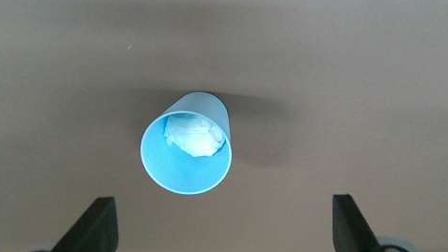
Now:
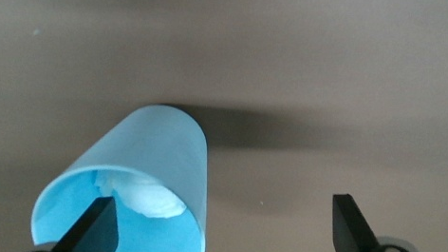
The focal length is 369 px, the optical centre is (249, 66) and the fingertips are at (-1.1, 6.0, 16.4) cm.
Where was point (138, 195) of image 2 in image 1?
[189, 143]
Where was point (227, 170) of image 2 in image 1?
[240, 135]
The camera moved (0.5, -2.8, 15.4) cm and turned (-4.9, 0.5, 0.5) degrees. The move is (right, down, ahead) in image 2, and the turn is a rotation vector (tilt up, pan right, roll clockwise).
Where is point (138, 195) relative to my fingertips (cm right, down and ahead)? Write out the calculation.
In image 1: (189, 143)
Lens distortion: small
With the camera's turn undone = (189, 143) rotated by (4.9, -0.5, -0.5) degrees = (187, 111)
Shift in y = 111 - 195 = -84 px
Pixels from centre = 111 - 66 = 45 px
Depth = (focal length * move down - pixels from centre * move ahead) / shift = (369 * (-2.8) - 45 * 15.4) / (-84) = (-1033.2 - 693) / (-84) = -1726.2 / (-84) = 20.6 cm
Right of the camera = (x - centre x) * depth / focal length = (138 - 249) * 20.6 / 369 = -6.2 cm
Down from the camera = (y - centre y) * depth / focal length = (195 - 66) * 20.6 / 369 = 7.2 cm
From the fingertips = (right, down, depth) - fingertips = (-6.2, 7.2, 20.6) - (-1.1, 6.0, 16.4) = (-5.1, 1.2, 4.2) cm
If I closed now, would that point be between the fingertips? no
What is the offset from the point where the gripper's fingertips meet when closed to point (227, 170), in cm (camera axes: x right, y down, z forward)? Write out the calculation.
In image 1: (240, 135)
Lens distortion: small
With the camera's turn undone = (240, 135) rotated by (4.9, -0.5, -0.5) degrees = (237, 103)
Shift in y = 103 - 170 = -67 px
Pixels from centre = 103 - 66 = 37 px
Depth = (focal length * move down - pixels from centre * move ahead) / shift = (369 * (-2.8) - 37 * 15.4) / (-67) = (-1033.2 - 569.8) / (-67) = -1603 / (-67) = 23.9 cm
Right of the camera = (x - centre x) * depth / focal length = (227 - 249) * 23.9 / 369 = -1.4 cm
Down from the camera = (y - centre y) * depth / focal length = (170 - 66) * 23.9 / 369 = 6.7 cm
From the fingertips = (right, down, depth) - fingertips = (-1.4, 6.7, 23.9) - (-1.1, 6.0, 16.4) = (-0.3, 0.7, 7.5) cm
If I closed now, would that point be between the fingertips? no
